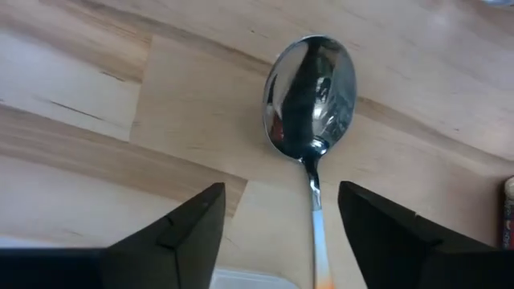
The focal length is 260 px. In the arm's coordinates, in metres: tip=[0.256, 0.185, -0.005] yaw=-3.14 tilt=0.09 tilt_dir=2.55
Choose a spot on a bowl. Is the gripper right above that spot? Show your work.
Bowl: pixel (310, 95)
Spot straight below the gripper: (280, 181)
Offset right in the picture ≈ 0.007 m
Offset up in the picture ≈ 0.042 m
Picture right, in the arm's axes = (cos(yaw), sin(yaw)) = (cos(-3.14), sin(-3.14)) = (-1.000, -0.002)
Picture up, in the arm's axes = (-sin(yaw), cos(yaw)) = (0.002, -1.000)
Move = offset right · picture right + offset up · picture up = 0.007 · (-1.000, -0.002) + 0.042 · (0.002, -1.000) = (-0.007, -0.042) m
Goal = tip + move = (0.256, 0.185) + (-0.007, -0.042) = (0.249, 0.143) m
Length of the move = √((-0.007)² + (-0.042)²) = 0.043 m
Lined up (within 0.02 m)? 0.043 ≥ 0.02, so no
